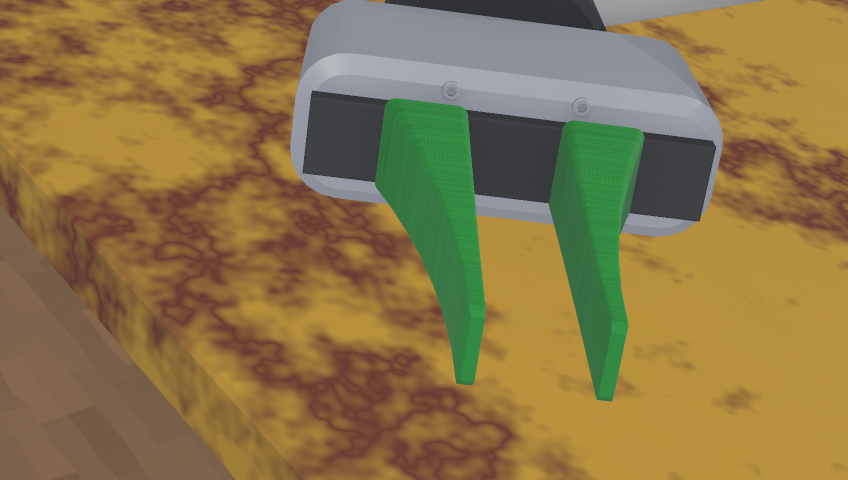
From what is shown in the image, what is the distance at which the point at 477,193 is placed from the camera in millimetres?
394

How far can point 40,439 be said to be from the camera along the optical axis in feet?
5.546

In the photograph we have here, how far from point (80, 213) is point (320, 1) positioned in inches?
10.05

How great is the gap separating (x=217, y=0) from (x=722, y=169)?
260 mm

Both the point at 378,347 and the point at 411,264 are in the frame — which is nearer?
the point at 378,347

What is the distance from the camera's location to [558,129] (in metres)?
0.388

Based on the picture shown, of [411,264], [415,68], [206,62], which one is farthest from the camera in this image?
[206,62]

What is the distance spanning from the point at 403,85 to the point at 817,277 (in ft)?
1.022

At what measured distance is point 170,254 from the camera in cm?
55.1

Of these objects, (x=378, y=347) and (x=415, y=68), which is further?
(x=378, y=347)

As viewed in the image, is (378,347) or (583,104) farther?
(378,347)

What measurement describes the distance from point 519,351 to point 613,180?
0.650 feet

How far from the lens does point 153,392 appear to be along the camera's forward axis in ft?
5.915

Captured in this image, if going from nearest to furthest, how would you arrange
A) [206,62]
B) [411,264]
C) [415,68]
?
[415,68], [411,264], [206,62]

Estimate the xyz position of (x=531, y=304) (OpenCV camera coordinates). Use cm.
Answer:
(4.1, 2.5, 57.5)

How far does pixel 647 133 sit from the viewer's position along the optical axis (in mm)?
393

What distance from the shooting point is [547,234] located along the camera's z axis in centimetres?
62.3

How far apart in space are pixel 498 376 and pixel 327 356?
2.40 inches

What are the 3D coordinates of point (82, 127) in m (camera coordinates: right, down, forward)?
(-0.139, -0.046, 0.615)

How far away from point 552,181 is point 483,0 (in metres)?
0.077

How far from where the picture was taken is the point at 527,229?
62.3cm

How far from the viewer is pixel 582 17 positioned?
44.7cm

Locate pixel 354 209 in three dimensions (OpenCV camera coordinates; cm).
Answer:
(-2.8, -1.2, 60.7)
